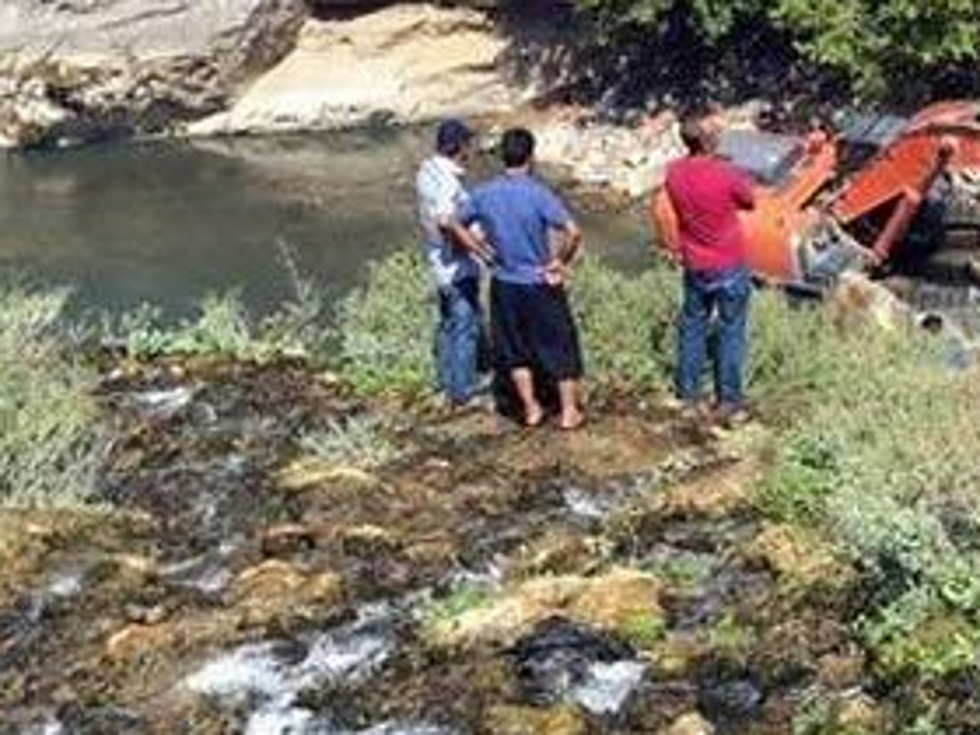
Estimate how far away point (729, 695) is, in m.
8.95
